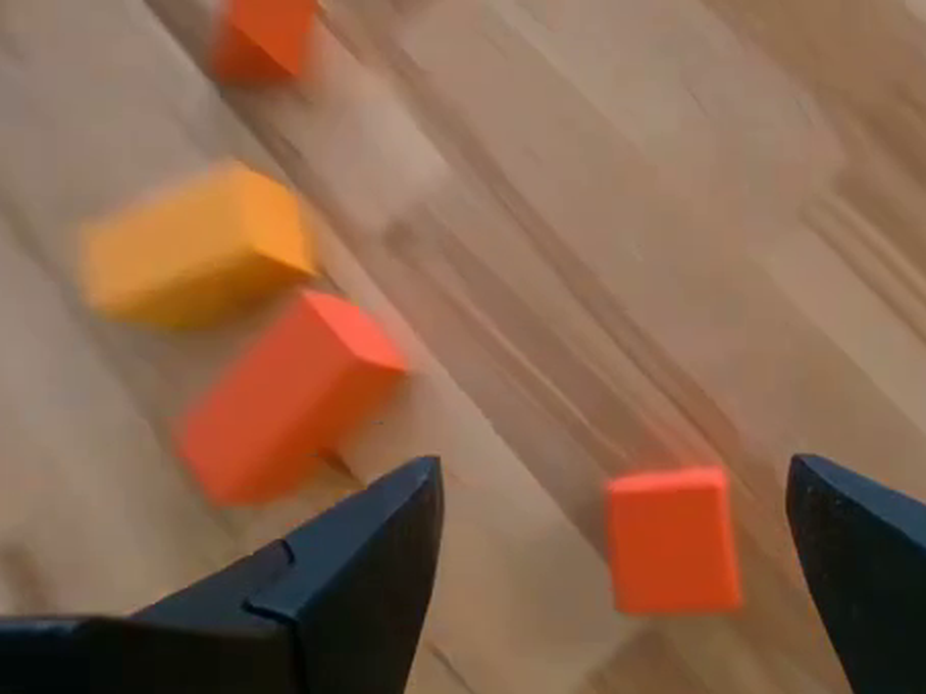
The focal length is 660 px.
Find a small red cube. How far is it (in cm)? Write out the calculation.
Pixel: (672, 539)
Edges: (665, 468), (678, 613)
Apparent size = sqrt((678 - 665)^2 + (613 - 468)^2) = 146 px
Actual size ≈ 3.6 cm
Depth = focal length * actual size / apparent size = 660 * 3.6 / 146 = 16.3 cm
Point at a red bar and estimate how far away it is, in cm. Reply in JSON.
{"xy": [286, 394], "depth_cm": 18.0}
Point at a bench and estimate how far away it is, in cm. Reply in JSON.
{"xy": [873, 225], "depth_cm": 17.8}
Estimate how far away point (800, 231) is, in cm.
18.2
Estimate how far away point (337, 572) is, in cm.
6.7
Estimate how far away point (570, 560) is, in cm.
18.8
